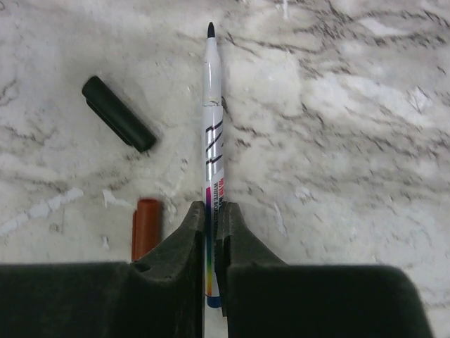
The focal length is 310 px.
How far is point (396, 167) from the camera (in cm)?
14.4
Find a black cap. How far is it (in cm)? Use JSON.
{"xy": [105, 103], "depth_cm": 14.4}
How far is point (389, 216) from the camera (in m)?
0.148
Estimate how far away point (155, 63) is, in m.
0.148
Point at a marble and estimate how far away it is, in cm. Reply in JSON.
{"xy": [374, 89], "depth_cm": 14.0}
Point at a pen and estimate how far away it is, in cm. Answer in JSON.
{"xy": [212, 139], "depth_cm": 14.3}
